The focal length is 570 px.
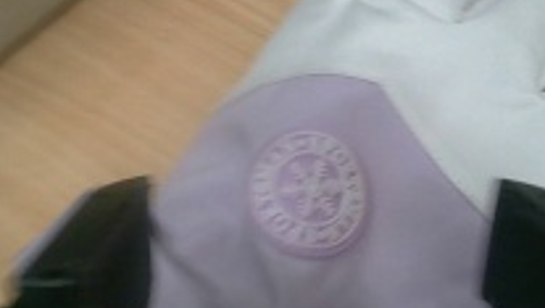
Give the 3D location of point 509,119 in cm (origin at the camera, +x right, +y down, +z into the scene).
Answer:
(5.4, -0.8, 13.3)

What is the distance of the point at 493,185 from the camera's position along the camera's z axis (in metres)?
0.127

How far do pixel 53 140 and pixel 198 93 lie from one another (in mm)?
64

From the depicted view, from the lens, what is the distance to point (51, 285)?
0.066 meters

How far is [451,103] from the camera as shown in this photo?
0.137 meters

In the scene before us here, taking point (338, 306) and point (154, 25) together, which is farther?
point (154, 25)

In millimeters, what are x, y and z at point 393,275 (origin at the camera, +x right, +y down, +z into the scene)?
(25, 25, 119)

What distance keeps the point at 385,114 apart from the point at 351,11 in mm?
36

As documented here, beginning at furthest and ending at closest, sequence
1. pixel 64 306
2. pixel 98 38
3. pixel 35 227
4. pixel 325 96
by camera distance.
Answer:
pixel 98 38 > pixel 35 227 > pixel 325 96 > pixel 64 306

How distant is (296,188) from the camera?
0.126 m

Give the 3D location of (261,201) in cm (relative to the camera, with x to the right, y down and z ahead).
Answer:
(-0.2, 1.1, 12.5)

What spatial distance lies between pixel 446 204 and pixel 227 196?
1.92 inches

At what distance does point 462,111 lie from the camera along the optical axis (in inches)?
5.34

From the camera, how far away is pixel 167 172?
226 mm

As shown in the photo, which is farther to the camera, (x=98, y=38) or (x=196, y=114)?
(x=98, y=38)

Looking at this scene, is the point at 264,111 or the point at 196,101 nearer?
the point at 264,111

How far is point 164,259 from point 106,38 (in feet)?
0.588

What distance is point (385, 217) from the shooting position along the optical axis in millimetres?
126

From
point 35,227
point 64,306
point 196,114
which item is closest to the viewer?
point 64,306

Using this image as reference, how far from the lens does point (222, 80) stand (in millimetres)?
252

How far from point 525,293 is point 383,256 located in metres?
0.041

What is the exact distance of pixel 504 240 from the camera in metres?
0.089

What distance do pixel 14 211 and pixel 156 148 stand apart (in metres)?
0.061
